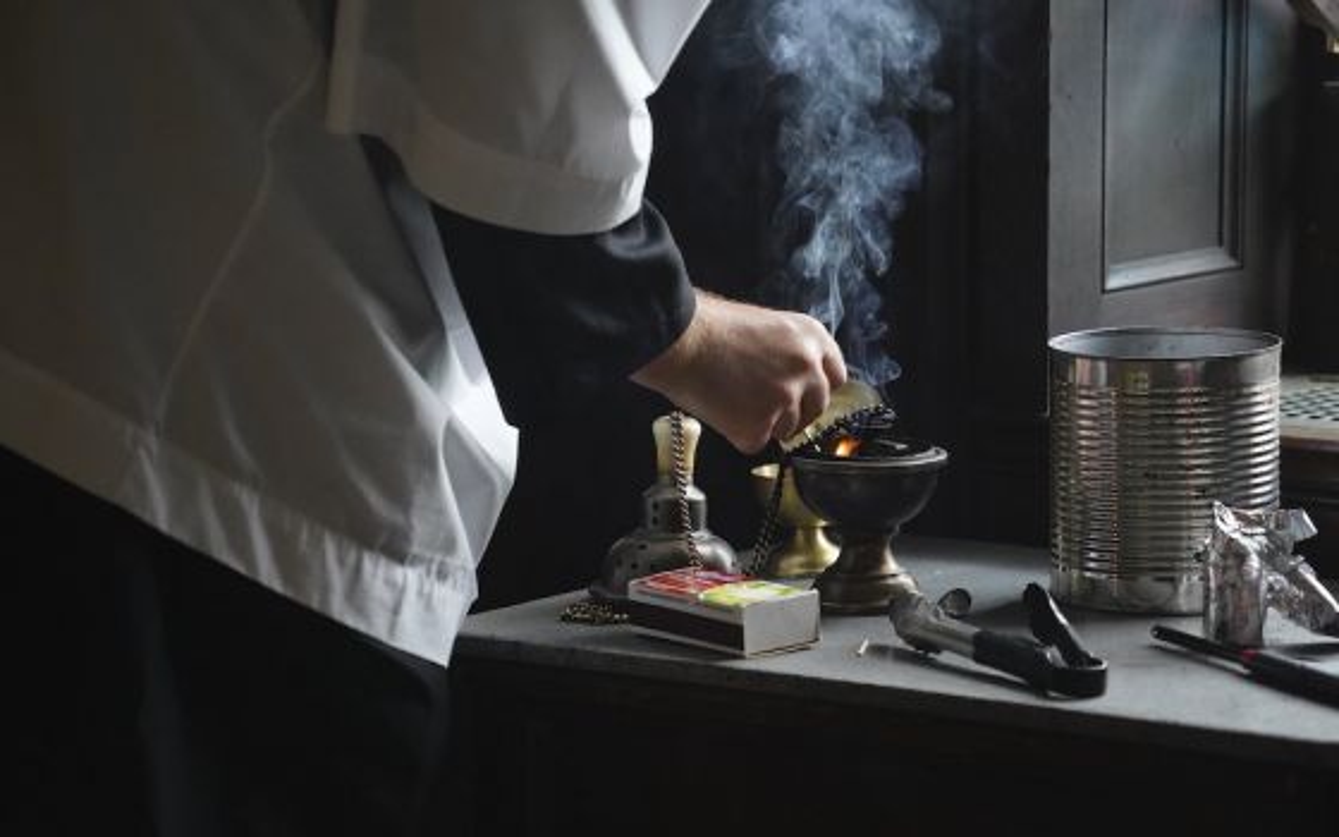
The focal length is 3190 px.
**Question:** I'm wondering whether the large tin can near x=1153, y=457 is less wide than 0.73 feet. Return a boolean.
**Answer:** True

